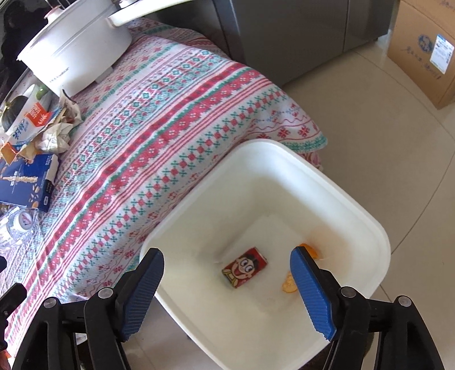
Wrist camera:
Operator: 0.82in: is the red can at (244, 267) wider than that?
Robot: Yep
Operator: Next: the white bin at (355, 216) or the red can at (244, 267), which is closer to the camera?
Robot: The white bin
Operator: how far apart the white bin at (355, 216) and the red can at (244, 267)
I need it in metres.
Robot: 0.254m
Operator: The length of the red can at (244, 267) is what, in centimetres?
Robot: 8.4cm
